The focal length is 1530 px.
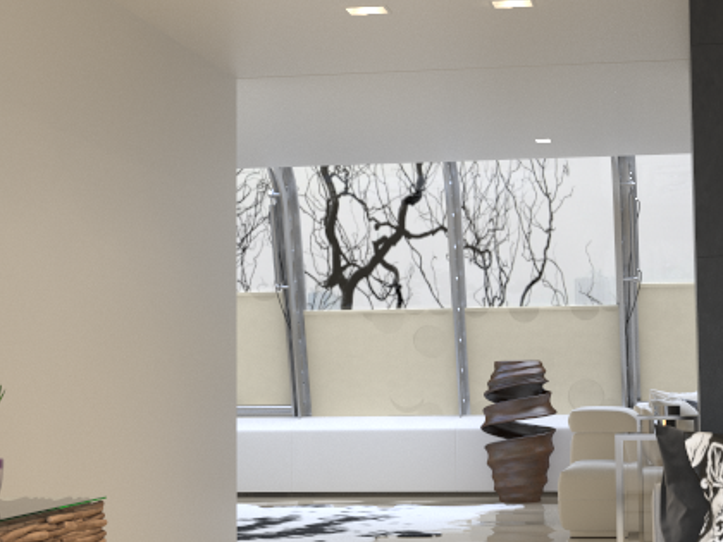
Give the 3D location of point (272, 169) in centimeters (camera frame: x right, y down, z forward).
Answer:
(-79, -91, 1379)

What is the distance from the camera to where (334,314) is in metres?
14.5

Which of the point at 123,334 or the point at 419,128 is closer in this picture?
the point at 123,334

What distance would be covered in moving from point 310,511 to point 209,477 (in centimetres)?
420

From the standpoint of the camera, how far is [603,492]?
10.3 m

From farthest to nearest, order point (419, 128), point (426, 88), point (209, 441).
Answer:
point (419, 128)
point (426, 88)
point (209, 441)

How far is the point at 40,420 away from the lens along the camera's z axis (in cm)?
638

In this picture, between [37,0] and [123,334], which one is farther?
[123,334]

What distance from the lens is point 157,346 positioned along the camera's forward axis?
7753 mm

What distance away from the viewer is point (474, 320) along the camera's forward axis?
14.2m

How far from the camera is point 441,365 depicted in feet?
47.2

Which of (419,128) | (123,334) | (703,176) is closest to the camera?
(703,176)

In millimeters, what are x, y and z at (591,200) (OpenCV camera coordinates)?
(2097, -644, 13811)

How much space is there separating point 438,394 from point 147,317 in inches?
281

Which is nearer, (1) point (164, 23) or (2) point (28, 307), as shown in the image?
(2) point (28, 307)

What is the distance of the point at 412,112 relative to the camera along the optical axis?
10376 mm

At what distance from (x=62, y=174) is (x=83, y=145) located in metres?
0.27

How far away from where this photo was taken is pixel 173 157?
8.04 m

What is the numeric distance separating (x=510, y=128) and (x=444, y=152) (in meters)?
1.27

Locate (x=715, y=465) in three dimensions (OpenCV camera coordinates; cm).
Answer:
(127, 70, 541)

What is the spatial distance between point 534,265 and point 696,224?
25.9ft

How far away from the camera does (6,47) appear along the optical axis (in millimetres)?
6128

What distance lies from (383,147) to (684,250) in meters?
3.38
